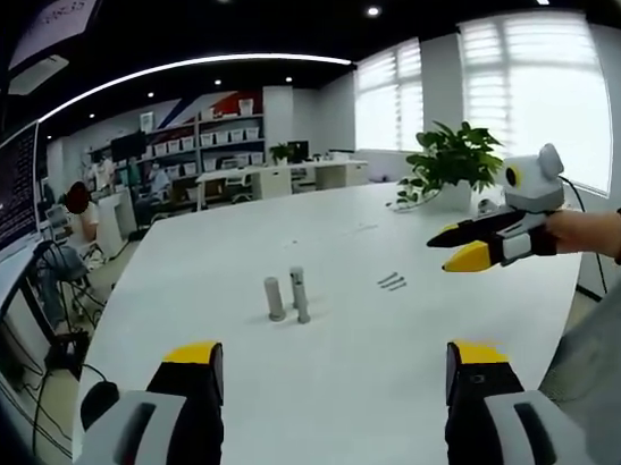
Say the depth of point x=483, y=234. 8.9 inches.
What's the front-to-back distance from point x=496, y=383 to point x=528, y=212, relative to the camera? 5.0 inches.
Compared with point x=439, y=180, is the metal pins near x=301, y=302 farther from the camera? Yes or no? No.
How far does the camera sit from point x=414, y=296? 14.3 inches.
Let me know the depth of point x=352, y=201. 40.1 inches.
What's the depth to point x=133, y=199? 119.0 inches.
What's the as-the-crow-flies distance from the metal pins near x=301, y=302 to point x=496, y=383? 12.2 inches.
